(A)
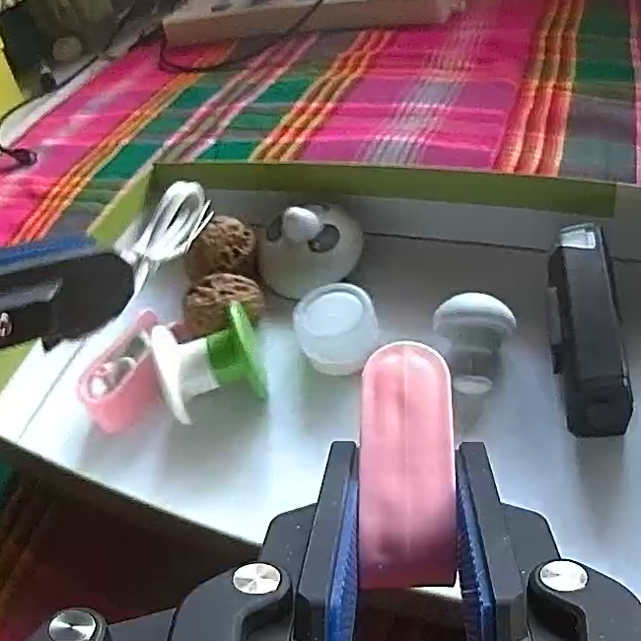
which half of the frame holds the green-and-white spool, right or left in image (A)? Left.
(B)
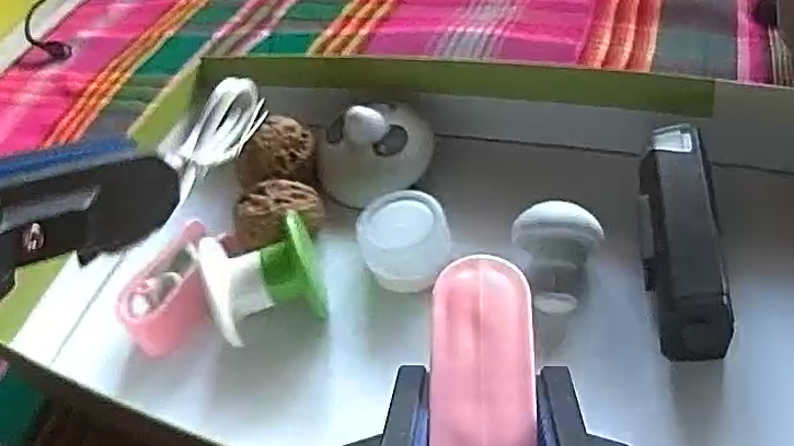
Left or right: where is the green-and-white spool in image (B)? Left.
